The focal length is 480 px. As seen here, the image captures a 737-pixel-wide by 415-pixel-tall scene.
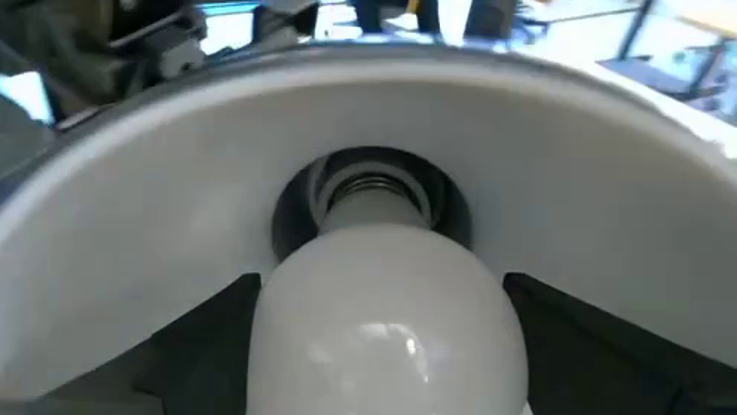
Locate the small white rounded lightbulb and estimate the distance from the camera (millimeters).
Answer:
(376, 345), 79 millimeters

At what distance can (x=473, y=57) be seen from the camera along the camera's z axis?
7.3 cm

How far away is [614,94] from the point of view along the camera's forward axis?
75mm

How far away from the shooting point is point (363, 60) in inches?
2.79

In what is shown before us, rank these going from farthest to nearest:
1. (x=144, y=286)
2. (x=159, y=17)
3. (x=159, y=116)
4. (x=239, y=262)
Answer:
(x=159, y=17) → (x=239, y=262) → (x=144, y=286) → (x=159, y=116)

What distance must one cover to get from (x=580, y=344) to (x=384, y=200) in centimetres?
5.6

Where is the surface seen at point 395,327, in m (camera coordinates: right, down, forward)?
(0.004, 0.020, 0.080)

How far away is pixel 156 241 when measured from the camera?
10.5cm

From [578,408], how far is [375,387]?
0.033m

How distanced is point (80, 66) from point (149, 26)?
0.103 feet

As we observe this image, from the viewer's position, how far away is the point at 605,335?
0.244 feet

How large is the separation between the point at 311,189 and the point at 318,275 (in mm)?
45

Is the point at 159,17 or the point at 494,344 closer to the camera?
the point at 494,344

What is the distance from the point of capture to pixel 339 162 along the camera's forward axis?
0.125m

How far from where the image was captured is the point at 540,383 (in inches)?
3.51

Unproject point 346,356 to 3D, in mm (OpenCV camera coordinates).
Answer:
(-4, 25, 79)

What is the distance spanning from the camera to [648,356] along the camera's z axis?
6.8cm

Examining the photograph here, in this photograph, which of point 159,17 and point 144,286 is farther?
point 159,17
